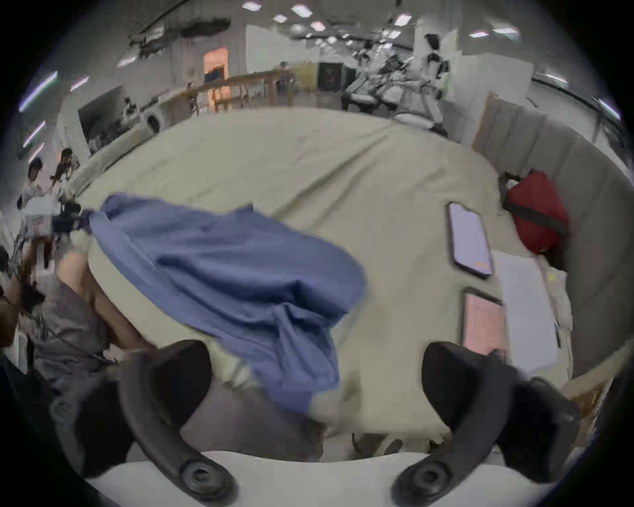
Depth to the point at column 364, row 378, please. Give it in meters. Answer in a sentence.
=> Looking through the camera, the point at column 364, row 378 is about 0.138 meters away.
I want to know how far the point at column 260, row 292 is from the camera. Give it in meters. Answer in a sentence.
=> Relative to the camera, the point at column 260, row 292 sits at a depth of 0.166 meters.
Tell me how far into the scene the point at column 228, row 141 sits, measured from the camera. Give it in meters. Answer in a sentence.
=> In this image, the depth of the point at column 228, row 141 is roughly 0.476 meters.
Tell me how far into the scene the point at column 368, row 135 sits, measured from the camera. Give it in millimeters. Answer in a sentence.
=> The distance between the lens and the point at column 368, row 135 is 520 millimeters.
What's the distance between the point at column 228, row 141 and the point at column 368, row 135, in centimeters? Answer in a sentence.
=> A straight line from the point at column 228, row 141 to the point at column 368, row 135 would be 44.9 centimeters long.
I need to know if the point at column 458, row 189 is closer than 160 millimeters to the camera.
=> No.
